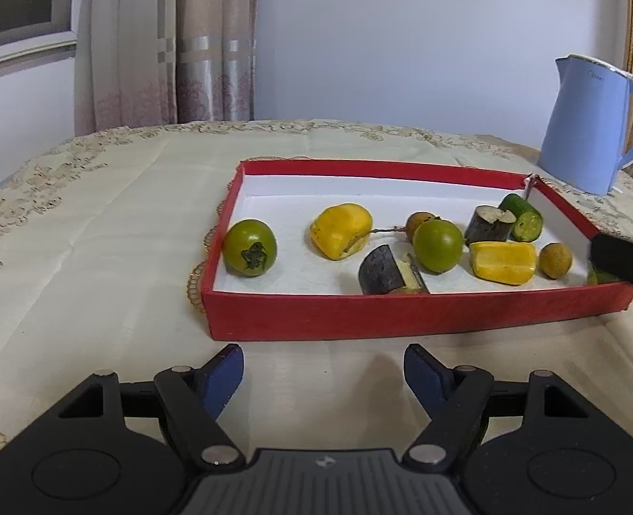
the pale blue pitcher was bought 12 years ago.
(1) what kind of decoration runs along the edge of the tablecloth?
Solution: it has a tan, floral-looking embroidered border.
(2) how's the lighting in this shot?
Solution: soft and fairly dim indoor light
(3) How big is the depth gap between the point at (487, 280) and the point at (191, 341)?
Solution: 57 mm
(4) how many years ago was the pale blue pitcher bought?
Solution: it was bought 12 years ago.
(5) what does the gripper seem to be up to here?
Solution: it looks like it's getting ready to pick up or sort the pieces of produce, though it isn't holding anything yet.
